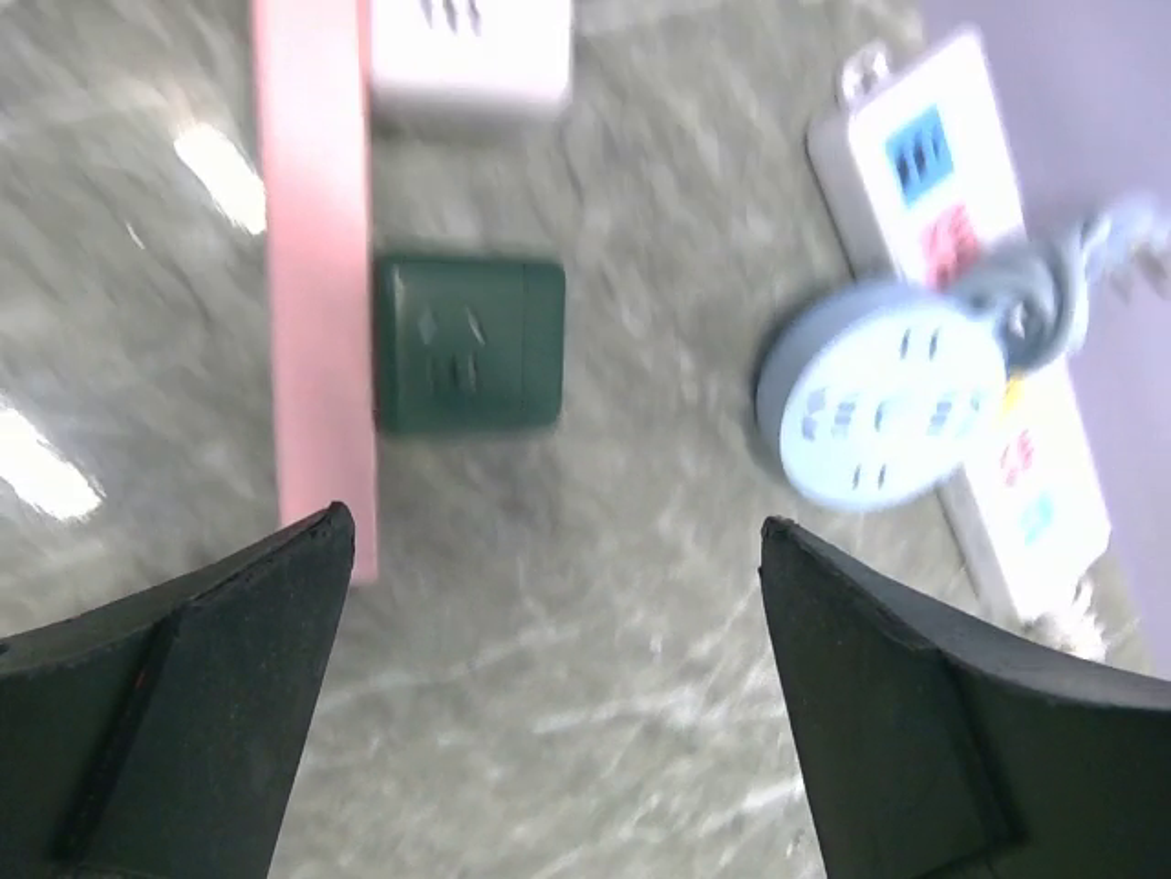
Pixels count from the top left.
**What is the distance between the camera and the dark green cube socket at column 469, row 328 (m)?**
0.207

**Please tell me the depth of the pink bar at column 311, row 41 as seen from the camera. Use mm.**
182

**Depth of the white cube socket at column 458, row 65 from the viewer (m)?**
0.193

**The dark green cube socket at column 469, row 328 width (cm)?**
5.6

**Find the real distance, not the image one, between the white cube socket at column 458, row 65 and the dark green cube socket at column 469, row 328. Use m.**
0.071

